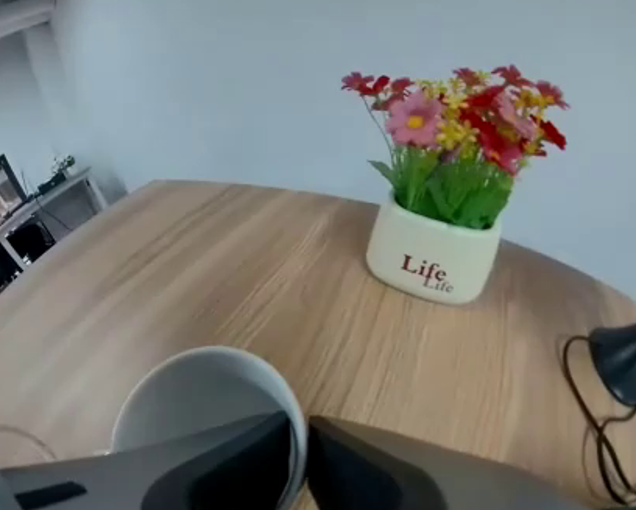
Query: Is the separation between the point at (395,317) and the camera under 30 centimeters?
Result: yes
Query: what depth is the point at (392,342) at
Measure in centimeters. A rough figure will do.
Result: It's about 19 centimeters away.
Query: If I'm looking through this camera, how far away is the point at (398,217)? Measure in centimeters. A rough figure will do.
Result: 20 centimeters.
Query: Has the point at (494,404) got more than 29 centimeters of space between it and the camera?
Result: no
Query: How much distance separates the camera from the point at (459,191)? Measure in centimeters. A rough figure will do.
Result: Close to 17 centimeters.
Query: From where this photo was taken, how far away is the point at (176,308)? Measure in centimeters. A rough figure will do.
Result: Roughly 22 centimeters.
